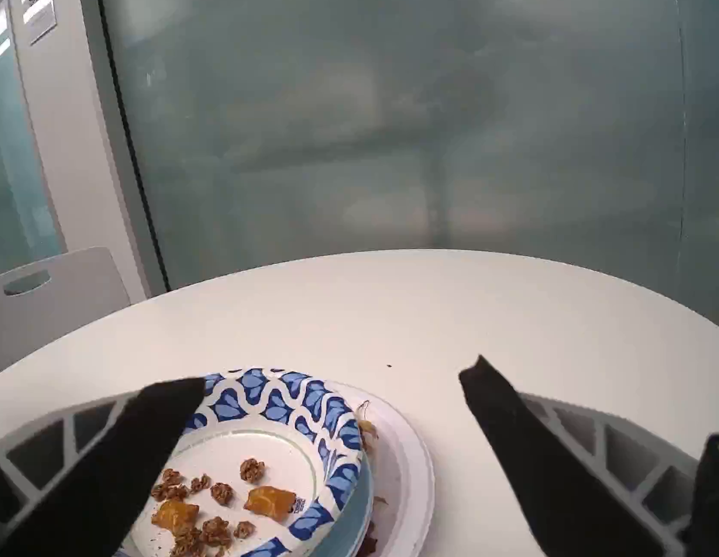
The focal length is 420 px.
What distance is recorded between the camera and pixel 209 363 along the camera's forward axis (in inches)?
19.13

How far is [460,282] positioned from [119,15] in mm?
1228

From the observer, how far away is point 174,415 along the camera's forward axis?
93mm

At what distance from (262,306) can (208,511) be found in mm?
408

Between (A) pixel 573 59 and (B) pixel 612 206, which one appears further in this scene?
(B) pixel 612 206

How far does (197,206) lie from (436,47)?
786mm

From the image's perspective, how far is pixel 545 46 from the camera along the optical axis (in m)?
0.665

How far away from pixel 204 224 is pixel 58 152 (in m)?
0.661

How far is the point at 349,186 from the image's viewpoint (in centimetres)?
93.3

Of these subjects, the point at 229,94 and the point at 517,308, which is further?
the point at 229,94

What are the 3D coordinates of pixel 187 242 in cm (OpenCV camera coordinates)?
(-53.3, -11.3, 125.8)

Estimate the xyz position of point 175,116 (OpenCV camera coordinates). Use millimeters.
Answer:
(-509, -454, 1100)

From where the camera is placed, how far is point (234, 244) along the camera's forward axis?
1165mm

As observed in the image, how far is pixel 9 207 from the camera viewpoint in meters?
1.842

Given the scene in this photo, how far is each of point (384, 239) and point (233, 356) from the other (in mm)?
524

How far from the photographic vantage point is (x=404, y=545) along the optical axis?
213 millimetres

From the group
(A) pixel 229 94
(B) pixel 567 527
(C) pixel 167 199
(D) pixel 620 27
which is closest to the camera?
(B) pixel 567 527

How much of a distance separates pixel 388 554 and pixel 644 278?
723 millimetres

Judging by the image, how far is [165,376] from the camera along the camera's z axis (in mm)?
467

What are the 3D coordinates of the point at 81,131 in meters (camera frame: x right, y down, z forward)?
(-0.877, -0.468, 1.196)

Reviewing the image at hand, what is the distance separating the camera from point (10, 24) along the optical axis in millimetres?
1218

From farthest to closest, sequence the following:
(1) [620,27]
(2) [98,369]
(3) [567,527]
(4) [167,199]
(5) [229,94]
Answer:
1. (4) [167,199]
2. (5) [229,94]
3. (1) [620,27]
4. (2) [98,369]
5. (3) [567,527]
